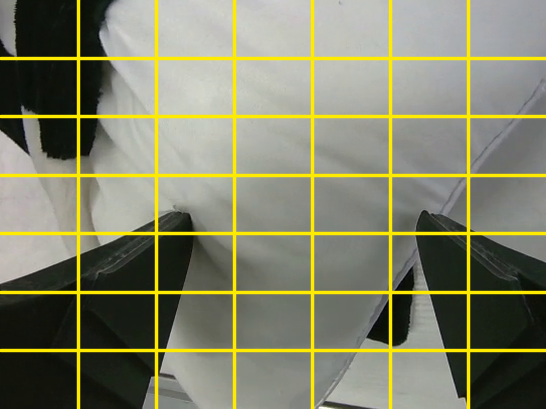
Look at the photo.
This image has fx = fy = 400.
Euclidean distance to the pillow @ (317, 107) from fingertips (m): 0.041
